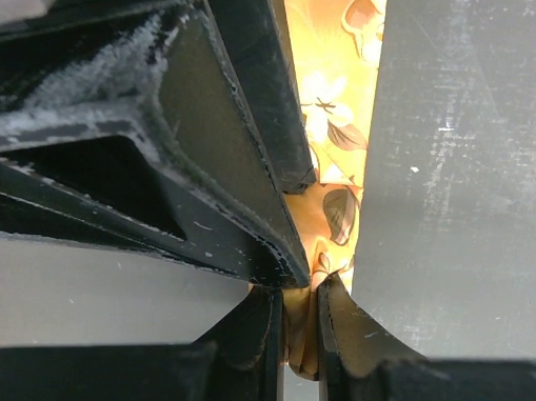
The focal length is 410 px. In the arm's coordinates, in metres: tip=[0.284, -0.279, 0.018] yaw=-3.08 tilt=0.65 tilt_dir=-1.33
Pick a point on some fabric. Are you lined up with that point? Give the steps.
Fabric: at (335, 5)
Where the gripper would land if lowered straight down: (302, 274)
Offset right in the picture: about 0.010 m
Offset up in the picture: about 0.088 m
Picture right, in the arm's axes = (cos(yaw), sin(yaw)) = (cos(-3.08), sin(-3.08)) = (-0.998, -0.062)
Picture up, in the arm's axes = (-sin(yaw), cos(yaw)) = (0.062, -0.998)
Move = offset right * picture right + offset up * picture up = 0.010 * (-0.998, -0.062) + 0.088 * (0.062, -0.998) = (-0.005, -0.088) m
Goal = tip + move = (0.284, -0.279) + (-0.005, -0.088) = (0.279, -0.367) m
Distance to move = sqrt((-0.005)^2 + (-0.088)^2) = 0.088 m
Lined up (within 0.02 m)? 0.088 >= 0.02, so no
